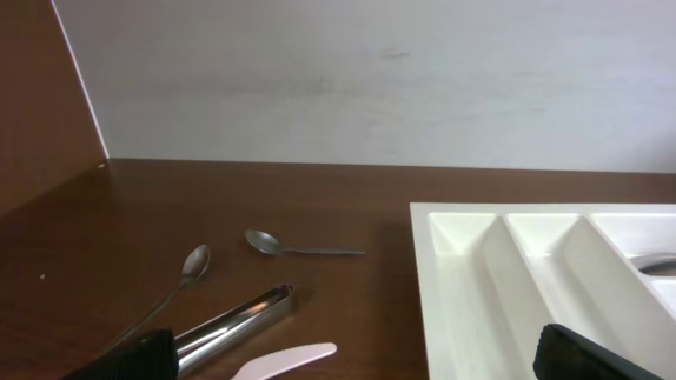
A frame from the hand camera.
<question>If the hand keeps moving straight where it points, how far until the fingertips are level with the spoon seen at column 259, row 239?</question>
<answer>I'd say 29.5 centimeters.</answer>
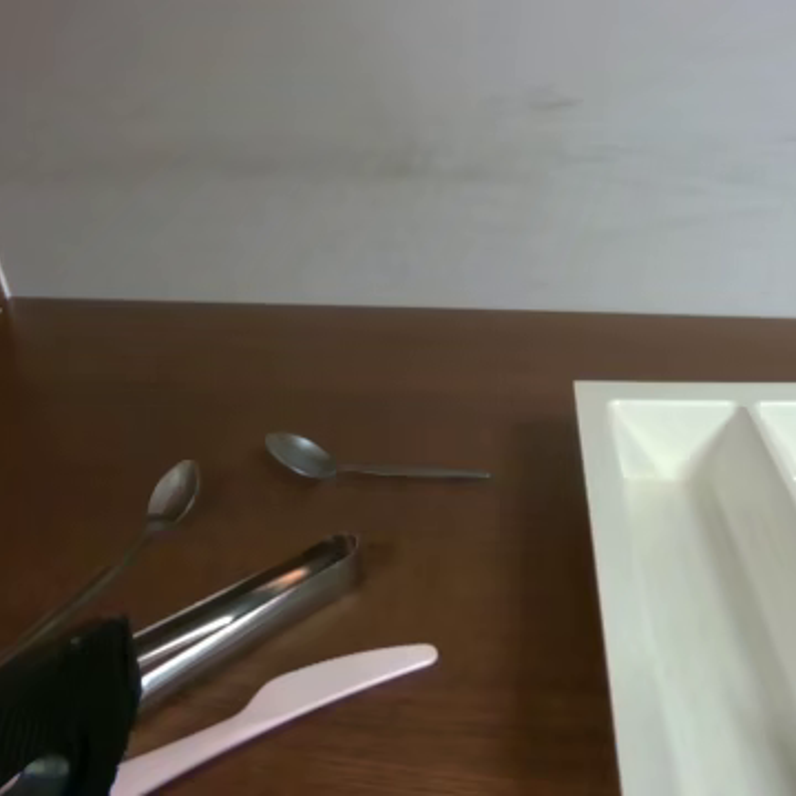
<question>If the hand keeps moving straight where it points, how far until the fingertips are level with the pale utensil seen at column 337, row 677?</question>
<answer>I'd say 14.4 centimeters.</answer>
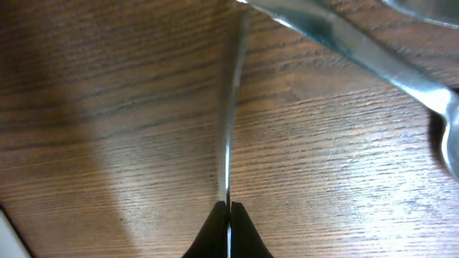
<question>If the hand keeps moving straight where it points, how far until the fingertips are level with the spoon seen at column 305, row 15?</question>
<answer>I'd say 1.8 centimeters.</answer>
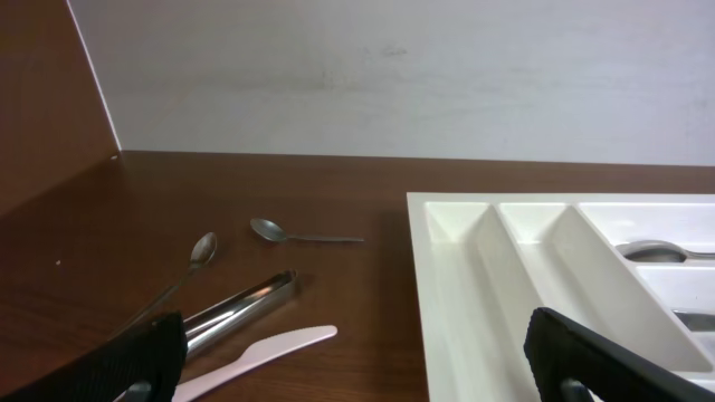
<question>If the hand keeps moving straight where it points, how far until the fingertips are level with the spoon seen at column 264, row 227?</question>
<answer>I'd say 29.5 centimeters.</answer>
